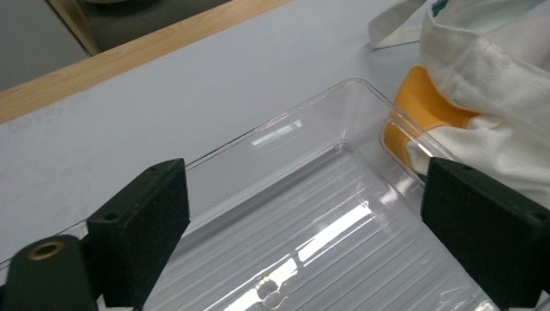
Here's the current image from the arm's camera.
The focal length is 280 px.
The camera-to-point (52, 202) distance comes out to 0.254 meters.
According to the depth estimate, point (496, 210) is 0.067 meters from the camera.
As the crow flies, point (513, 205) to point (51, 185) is 0.333 meters.
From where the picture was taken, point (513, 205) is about 0.064 meters away.
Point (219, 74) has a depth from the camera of 0.328 meters.
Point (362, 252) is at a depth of 0.206 meters.
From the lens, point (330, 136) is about 0.265 meters away.
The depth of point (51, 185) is 0.264 meters.
